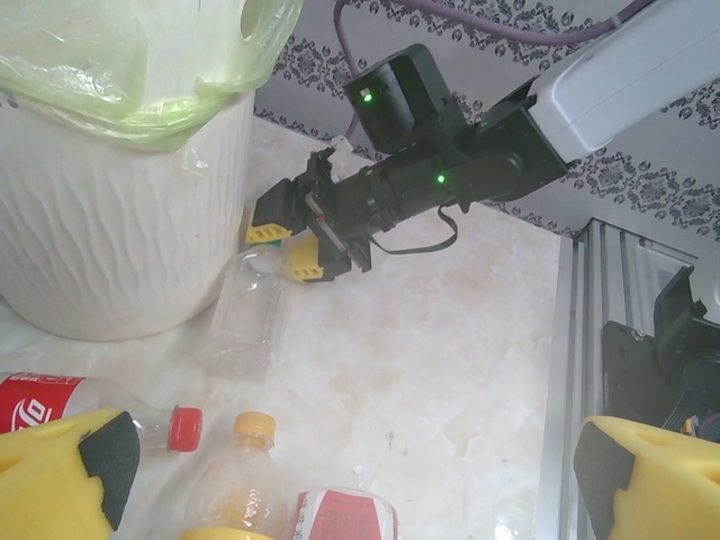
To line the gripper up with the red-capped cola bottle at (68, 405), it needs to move 185 millimetres to the left.
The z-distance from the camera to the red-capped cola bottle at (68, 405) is 282 millimetres.
